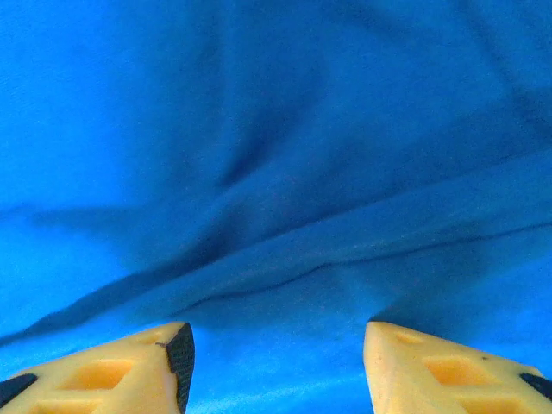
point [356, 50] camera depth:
69 mm
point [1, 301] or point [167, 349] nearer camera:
point [167, 349]
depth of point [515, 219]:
76 mm
